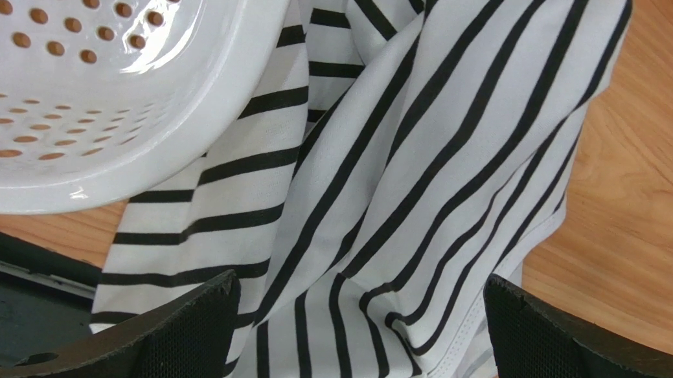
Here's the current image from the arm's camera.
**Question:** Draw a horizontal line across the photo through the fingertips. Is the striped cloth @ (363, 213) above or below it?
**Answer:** above

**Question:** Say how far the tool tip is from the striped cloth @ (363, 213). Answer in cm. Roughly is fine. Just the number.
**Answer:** 3

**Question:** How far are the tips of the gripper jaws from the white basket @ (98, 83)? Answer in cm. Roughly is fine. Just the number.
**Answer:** 14

